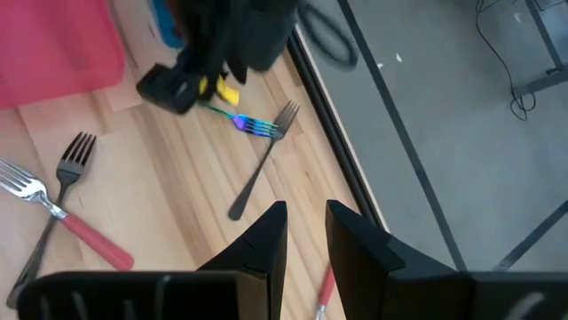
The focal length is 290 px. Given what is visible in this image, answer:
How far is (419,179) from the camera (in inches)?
65.28

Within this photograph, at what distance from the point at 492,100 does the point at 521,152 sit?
1.460 feet

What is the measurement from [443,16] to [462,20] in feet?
0.67

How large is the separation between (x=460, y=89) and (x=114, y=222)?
7.213ft

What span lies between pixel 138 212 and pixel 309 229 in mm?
250

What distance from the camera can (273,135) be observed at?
45.9 cm

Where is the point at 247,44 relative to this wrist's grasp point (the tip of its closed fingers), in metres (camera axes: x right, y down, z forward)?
(-0.041, -0.123, 0.144)

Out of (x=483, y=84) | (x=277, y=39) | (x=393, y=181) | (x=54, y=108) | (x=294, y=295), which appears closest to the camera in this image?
(x=277, y=39)

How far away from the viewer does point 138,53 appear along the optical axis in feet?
1.34

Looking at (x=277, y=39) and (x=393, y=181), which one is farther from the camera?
(x=393, y=181)

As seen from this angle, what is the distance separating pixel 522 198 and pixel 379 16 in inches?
63.07

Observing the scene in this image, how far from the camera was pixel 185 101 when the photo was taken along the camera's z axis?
25.4cm

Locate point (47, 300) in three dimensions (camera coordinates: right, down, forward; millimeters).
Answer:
(-28, 16, 34)

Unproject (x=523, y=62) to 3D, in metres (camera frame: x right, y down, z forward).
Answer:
(1.930, -0.791, 2.268)

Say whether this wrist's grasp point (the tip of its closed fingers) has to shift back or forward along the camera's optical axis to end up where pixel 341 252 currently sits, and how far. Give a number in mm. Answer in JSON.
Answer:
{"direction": "back", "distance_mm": 20}

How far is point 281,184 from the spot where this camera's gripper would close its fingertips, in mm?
344

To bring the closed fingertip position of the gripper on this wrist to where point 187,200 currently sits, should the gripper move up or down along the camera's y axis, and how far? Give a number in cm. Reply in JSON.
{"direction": "down", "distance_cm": 3.5}

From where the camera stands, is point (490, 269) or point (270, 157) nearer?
point (270, 157)

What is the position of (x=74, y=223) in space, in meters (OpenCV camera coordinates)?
(-0.249, 0.074, 0.340)

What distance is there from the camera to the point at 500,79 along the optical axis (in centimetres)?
212.8

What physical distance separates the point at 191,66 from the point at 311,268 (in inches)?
13.39

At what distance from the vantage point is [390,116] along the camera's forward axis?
1656 mm

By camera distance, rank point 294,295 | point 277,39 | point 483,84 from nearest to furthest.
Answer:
point 277,39
point 294,295
point 483,84

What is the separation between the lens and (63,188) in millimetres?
342

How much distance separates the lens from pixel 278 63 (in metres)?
0.49

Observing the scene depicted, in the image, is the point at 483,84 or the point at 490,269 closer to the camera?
the point at 490,269

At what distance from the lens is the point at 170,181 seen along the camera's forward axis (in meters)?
0.39
